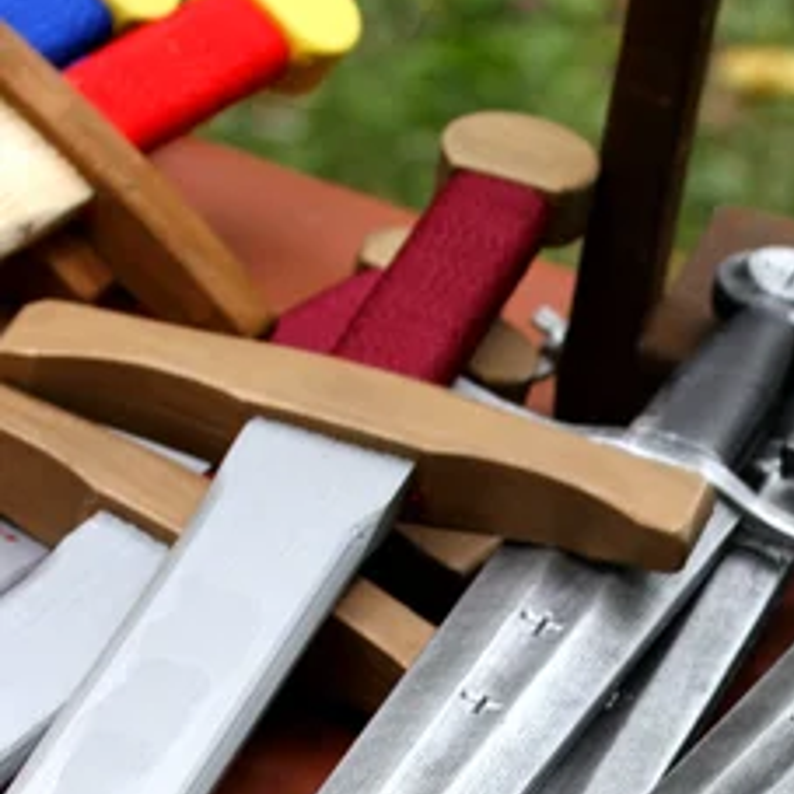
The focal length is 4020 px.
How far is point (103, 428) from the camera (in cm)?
157.6
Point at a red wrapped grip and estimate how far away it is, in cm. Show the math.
Pixel: (183, 68)
Opposite edges: (96, 106), (278, 26)
Apparent size = sqrt((278 - 96)^2 + (106 - 26)^2) = 199 px
Actual size: about 9.0 cm
Depth = focal length * actual size / apparent size = 4020 * 9.0 / 199 = 181.8 cm
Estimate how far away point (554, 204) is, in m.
1.730
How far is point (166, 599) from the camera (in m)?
1.492
